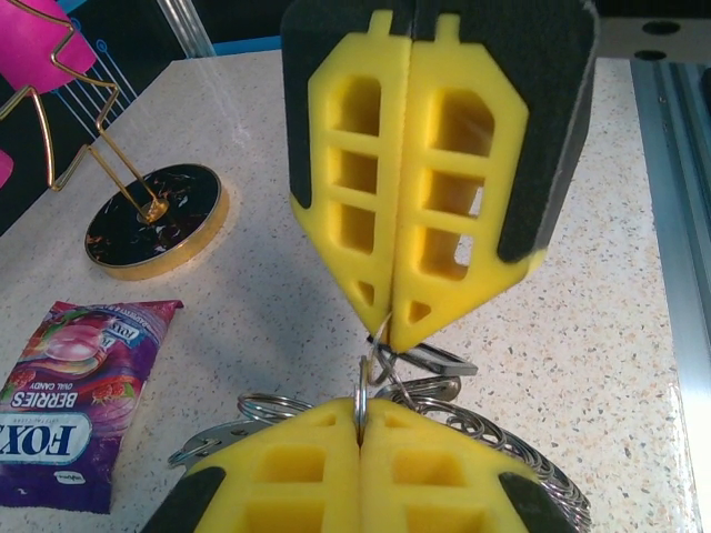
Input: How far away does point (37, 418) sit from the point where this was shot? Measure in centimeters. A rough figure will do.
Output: ~31cm
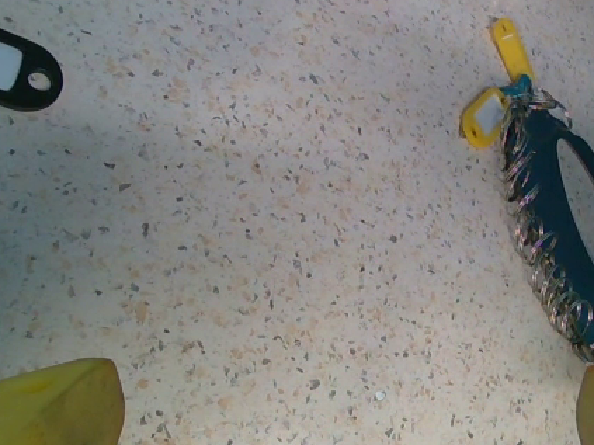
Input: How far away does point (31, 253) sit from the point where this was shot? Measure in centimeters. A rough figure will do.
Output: ~15cm
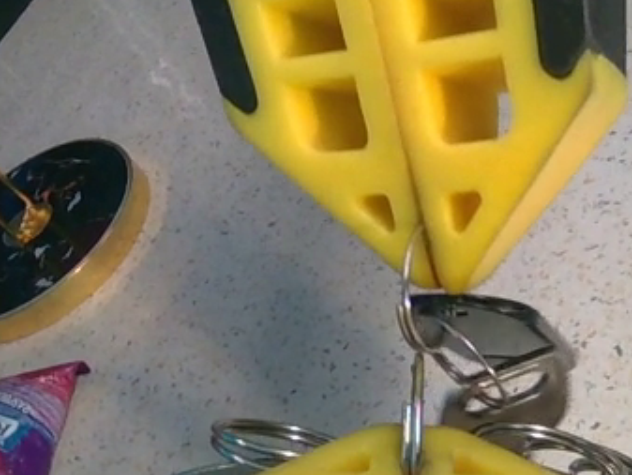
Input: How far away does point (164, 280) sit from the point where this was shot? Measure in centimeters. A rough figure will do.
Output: ~44cm
